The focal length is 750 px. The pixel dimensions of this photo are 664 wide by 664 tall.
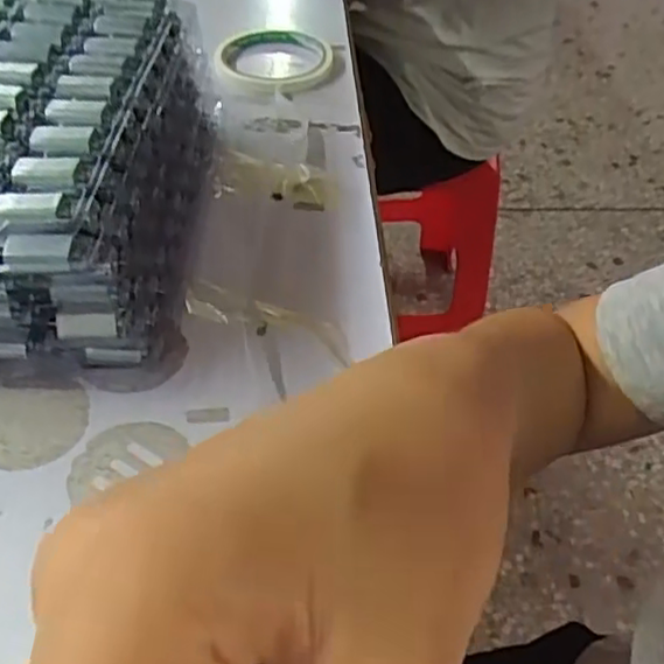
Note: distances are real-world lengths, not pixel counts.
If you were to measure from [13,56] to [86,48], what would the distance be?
0.04 m

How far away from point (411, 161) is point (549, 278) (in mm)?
639

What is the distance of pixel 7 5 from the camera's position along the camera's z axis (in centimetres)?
42.4

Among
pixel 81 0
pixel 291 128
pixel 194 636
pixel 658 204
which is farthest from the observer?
pixel 658 204

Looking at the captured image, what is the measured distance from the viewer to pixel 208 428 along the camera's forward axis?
0.35m

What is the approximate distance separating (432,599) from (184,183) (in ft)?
1.25

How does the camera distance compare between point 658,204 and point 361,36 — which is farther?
point 658,204

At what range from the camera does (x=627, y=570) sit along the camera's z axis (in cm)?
112.7

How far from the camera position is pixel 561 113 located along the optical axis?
6.126 feet

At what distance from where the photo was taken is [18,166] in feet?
1.05

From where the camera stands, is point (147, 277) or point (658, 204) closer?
point (147, 277)

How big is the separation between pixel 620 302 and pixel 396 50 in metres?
0.68

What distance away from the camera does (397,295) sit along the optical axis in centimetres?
142.3

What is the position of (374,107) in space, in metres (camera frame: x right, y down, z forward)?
(0.050, -0.267, 0.892)

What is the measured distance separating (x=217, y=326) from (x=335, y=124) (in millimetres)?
209

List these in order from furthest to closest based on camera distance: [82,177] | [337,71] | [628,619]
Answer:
[628,619], [337,71], [82,177]

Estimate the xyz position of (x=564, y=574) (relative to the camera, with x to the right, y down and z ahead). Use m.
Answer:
(0.336, 0.351, 1.088)

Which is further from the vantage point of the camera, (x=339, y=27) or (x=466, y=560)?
(x=339, y=27)

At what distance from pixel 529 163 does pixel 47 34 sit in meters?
1.45

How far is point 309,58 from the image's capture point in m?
0.58

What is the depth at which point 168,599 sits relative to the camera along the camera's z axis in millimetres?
88

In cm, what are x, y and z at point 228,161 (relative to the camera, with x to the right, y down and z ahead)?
(-6.7, -11.0, 48.2)

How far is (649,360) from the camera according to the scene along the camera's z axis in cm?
27.6
